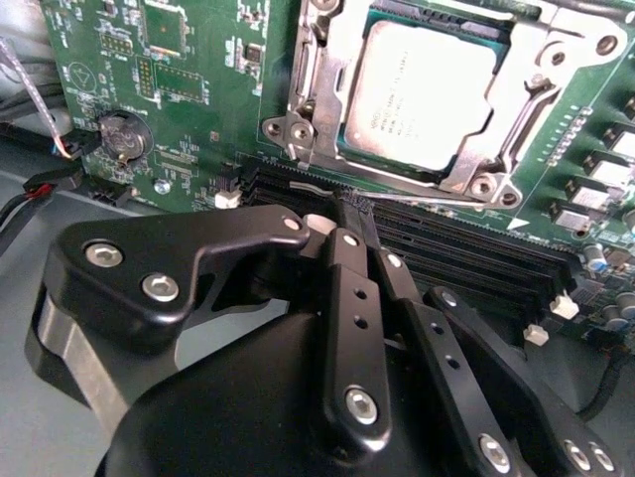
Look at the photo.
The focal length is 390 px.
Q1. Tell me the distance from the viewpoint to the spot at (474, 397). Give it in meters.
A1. 0.076 meters.

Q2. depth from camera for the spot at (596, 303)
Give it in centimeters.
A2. 17.1 centimeters.

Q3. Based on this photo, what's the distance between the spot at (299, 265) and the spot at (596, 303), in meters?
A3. 0.143 meters.

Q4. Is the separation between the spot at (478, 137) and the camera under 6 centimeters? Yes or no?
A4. No.

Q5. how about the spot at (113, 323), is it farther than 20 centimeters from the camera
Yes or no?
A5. No.

